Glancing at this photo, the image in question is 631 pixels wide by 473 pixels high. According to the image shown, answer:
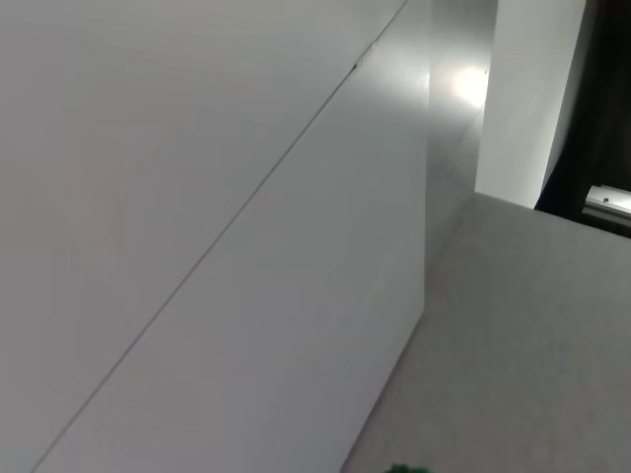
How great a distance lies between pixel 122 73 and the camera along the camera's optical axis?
37.3 centimetres

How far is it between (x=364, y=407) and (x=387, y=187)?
1.381ft

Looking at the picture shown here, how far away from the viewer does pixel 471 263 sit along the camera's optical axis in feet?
4.20

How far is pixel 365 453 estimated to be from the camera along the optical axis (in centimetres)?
101.6

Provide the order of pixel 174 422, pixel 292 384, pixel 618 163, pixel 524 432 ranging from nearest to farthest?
pixel 174 422, pixel 292 384, pixel 524 432, pixel 618 163

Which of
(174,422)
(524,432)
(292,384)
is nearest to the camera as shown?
(174,422)

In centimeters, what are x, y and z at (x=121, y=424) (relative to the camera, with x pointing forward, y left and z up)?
(47.7, 14.7, -14.6)

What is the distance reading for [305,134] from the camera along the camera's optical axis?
0.58 metres

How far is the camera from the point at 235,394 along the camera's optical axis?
2.038ft

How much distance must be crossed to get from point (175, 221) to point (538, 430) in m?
0.82

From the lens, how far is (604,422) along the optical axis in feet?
3.40

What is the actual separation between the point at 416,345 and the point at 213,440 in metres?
0.62

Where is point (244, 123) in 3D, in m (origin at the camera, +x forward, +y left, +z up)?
(0.494, 0.053, 0.095)

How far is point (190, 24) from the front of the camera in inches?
16.12

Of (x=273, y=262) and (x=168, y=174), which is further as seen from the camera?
(x=273, y=262)

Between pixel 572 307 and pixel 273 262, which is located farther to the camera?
pixel 572 307

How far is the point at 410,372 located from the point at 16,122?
2.997ft

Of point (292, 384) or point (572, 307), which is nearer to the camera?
point (292, 384)

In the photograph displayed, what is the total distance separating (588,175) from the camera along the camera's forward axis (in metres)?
2.96

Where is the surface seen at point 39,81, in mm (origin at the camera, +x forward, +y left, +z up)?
(326, 144, 85)

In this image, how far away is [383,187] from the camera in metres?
0.80

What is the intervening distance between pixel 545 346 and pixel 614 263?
27.2 cm

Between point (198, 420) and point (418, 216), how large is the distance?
1.718 ft
